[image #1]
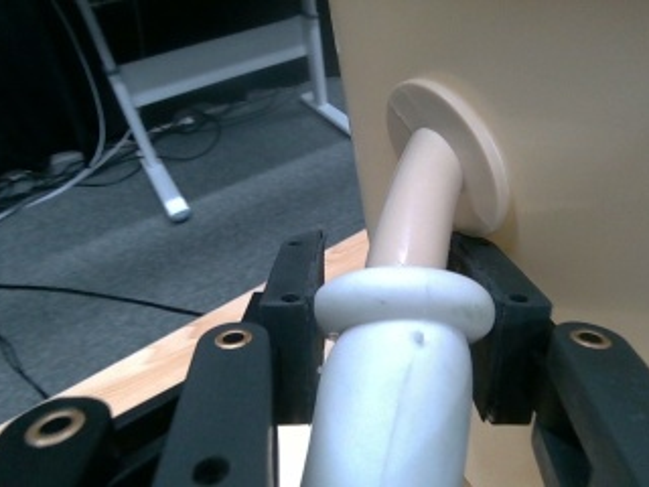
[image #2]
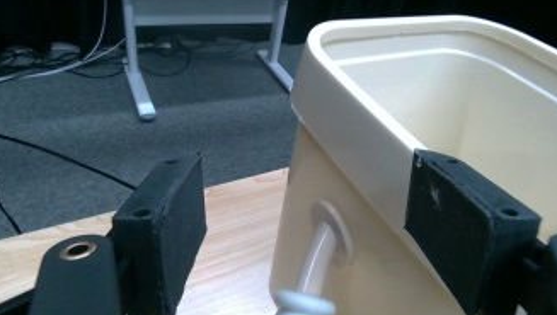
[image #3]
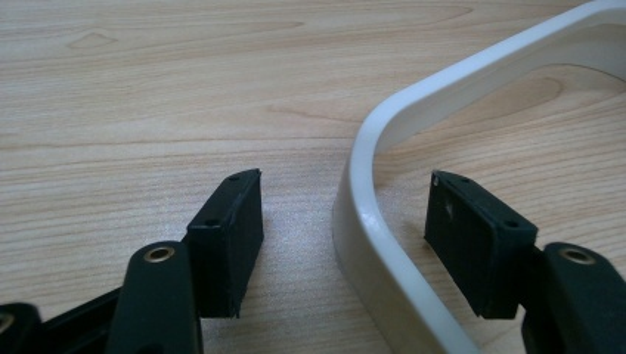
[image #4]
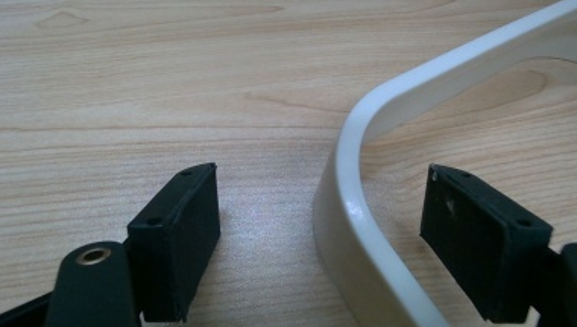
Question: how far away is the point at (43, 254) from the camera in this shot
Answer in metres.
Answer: It's 0.1 metres away.

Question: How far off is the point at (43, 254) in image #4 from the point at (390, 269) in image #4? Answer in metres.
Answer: roughly 0.1 metres

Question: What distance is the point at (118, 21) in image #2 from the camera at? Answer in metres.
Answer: The camera is 1.7 metres from the point at (118, 21) in image #2.

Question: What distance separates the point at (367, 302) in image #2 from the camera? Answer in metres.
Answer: The point at (367, 302) in image #2 sits about 0.2 metres away.

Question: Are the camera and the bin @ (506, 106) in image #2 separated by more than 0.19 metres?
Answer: yes

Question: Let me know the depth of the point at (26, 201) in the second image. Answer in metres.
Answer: The depth is 1.1 metres.

